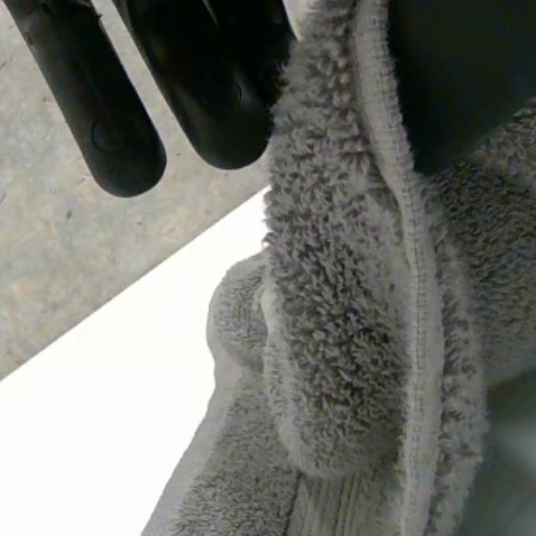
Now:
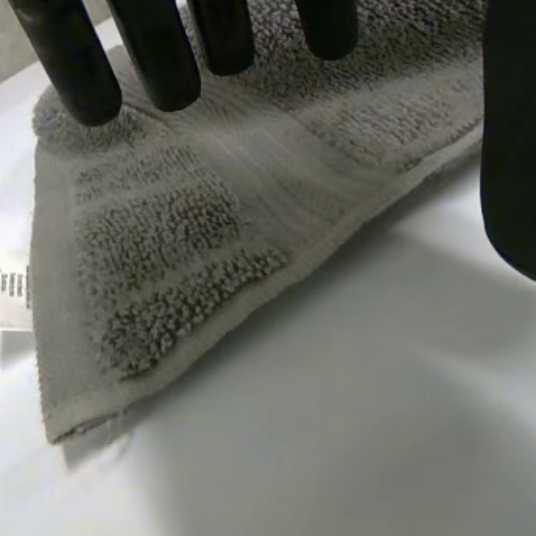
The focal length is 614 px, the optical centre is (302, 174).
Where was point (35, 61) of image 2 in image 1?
[207, 228]
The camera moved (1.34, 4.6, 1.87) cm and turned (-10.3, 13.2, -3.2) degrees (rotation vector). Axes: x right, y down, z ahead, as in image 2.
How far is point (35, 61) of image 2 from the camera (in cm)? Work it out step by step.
Match in image 1: (207, 228)
Lens distortion: small
With the camera's turn undone = (207, 228) rotated by (10.3, -13.2, 3.2) degrees = (54, 107)
Parallax in y = 107 - 61 = 46 px
Pixels from centre = 107 - 174 = -67 px
Depth = (focal length * move down - pixels from centre * move ahead) / parallax = (614 * 4.6 - (-67) * 1.87) / 46 = (2824.4 - (-125.29)) / 46 = 2949.69 / 46 = 64.1 cm
